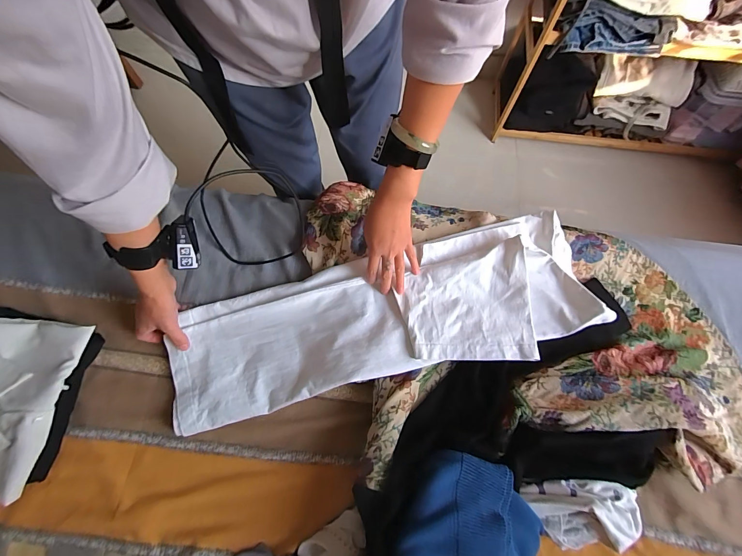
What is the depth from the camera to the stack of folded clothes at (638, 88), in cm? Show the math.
Edge pixels: (598, 80), (687, 98)
Real span across the view ≈ 31.8 cm
Span in the image = √((687 − 598)² + (98 − 80)²) = 91 px
Focal length ≈ 330 px
Depth = focal length × real span ÷ span in the image = 330 × 31.8 ÷ 91 = 115.3 cm
